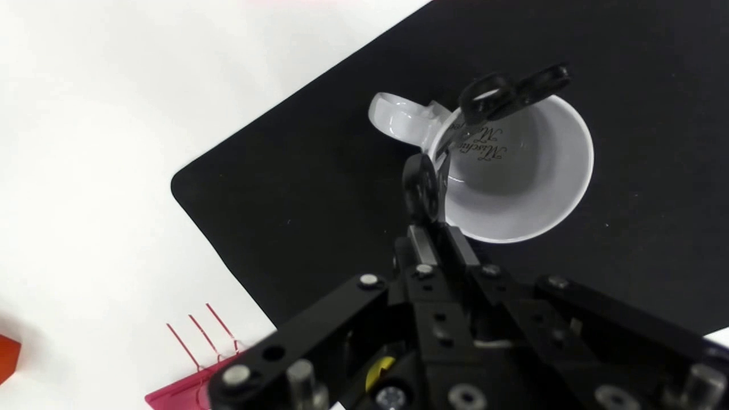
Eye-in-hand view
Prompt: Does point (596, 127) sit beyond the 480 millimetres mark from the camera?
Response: no

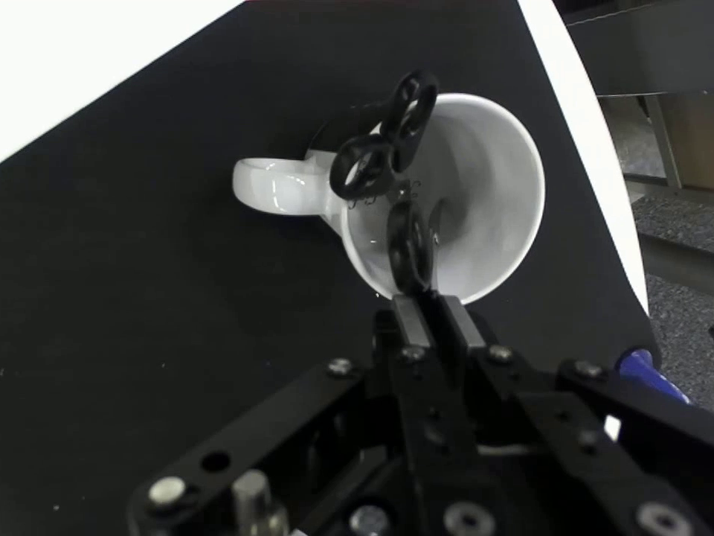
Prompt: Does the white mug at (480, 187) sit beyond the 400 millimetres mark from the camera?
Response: no

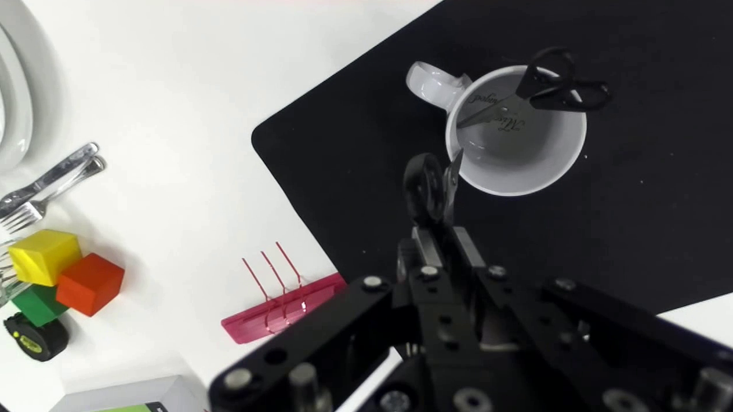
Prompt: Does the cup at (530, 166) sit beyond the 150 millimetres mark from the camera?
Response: yes

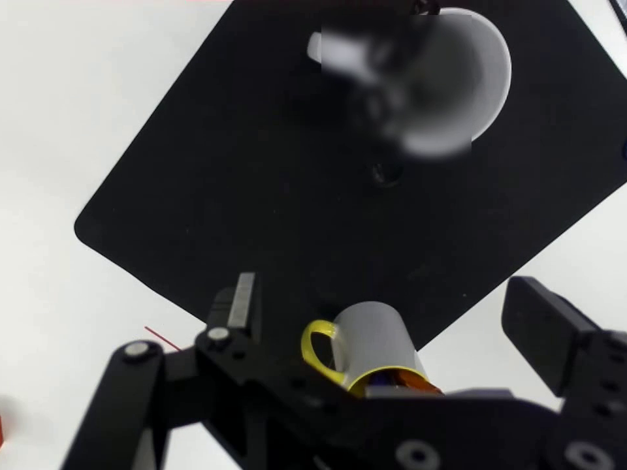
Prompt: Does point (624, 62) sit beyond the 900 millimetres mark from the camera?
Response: no

